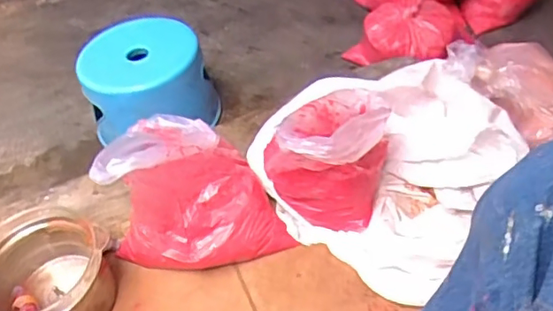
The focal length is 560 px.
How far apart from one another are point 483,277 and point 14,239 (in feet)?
2.035

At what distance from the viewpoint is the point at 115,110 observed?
0.920 meters

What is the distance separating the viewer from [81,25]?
4.151 ft

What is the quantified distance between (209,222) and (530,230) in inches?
19.94

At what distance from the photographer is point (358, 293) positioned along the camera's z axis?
2.442 ft

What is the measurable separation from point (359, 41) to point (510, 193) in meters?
0.835

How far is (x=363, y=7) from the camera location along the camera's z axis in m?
1.177

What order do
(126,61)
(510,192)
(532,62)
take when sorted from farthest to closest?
1. (126,61)
2. (532,62)
3. (510,192)

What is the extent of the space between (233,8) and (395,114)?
53.0cm

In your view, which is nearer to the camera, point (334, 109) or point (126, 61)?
point (334, 109)

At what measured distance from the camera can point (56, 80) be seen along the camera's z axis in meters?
1.139

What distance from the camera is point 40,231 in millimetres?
768

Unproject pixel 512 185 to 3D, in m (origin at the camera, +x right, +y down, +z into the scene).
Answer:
(0.144, 0.019, 0.340)

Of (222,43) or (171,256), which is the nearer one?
(171,256)

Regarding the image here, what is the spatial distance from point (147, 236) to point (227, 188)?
126mm

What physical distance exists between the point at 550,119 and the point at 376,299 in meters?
0.372

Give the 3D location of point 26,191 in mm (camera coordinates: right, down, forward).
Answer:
(-438, 63, 974)

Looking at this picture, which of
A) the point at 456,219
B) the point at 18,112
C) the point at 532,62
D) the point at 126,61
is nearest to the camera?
the point at 456,219

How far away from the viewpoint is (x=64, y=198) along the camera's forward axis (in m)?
0.832

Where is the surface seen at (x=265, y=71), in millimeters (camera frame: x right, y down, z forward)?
(-21, -166, 1095)

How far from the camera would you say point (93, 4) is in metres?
1.289

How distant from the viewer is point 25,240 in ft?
2.504

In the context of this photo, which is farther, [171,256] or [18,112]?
[18,112]
